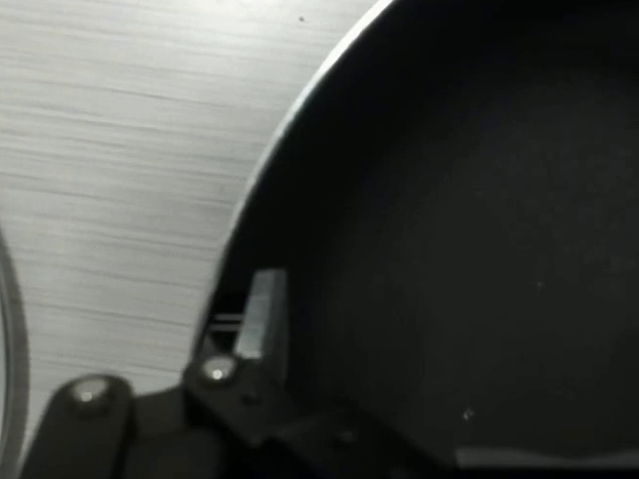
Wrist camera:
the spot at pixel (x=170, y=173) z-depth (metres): 0.249
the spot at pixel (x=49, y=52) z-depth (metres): 0.247
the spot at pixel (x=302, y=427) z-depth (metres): 0.096
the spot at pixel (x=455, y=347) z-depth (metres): 0.214
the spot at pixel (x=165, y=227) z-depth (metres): 0.251
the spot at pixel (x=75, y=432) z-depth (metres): 0.102
